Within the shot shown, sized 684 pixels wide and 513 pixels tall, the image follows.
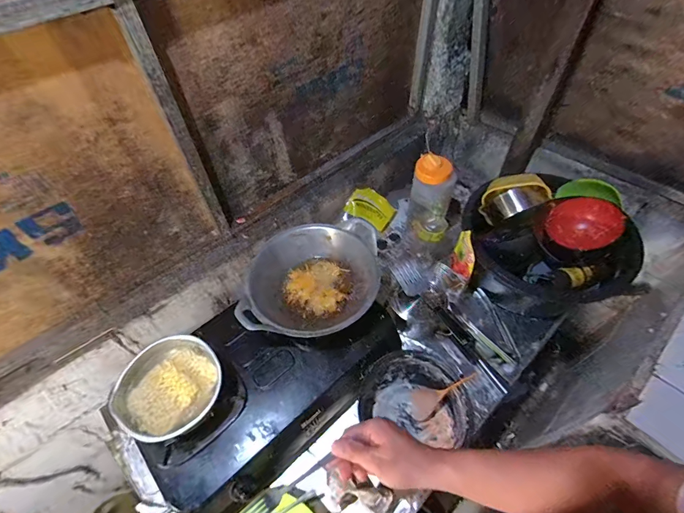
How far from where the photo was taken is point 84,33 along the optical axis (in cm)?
56.1

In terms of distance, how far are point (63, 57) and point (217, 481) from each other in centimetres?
79.1

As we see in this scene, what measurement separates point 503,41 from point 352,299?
910 mm

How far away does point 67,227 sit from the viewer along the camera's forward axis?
71.7 cm

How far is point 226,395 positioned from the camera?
0.744m

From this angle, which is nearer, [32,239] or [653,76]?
[32,239]

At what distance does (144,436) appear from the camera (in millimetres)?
620

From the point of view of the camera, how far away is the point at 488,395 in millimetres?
849

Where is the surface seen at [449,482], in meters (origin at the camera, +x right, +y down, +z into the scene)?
(0.123, 0.258, 0.393)

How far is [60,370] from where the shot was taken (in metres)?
0.826

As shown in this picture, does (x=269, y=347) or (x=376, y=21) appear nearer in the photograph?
(x=269, y=347)

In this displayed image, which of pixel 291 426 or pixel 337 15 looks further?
pixel 337 15

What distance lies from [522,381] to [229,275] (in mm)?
1256

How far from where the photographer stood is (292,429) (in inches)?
28.79

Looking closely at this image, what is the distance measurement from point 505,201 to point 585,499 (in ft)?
2.474

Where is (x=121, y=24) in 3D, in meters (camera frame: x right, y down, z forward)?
(-0.361, -0.380, 0.564)

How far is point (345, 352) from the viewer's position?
0.818m

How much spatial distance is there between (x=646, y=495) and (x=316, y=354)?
584 mm

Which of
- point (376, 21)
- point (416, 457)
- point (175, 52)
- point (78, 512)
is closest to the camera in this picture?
point (416, 457)

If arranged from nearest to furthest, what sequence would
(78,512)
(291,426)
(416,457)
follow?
1. (416,457)
2. (291,426)
3. (78,512)

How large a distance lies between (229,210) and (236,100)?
0.293 meters

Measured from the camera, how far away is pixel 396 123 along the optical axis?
1.222 m

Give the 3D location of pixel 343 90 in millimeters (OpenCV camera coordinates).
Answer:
(6, -485, 1005)
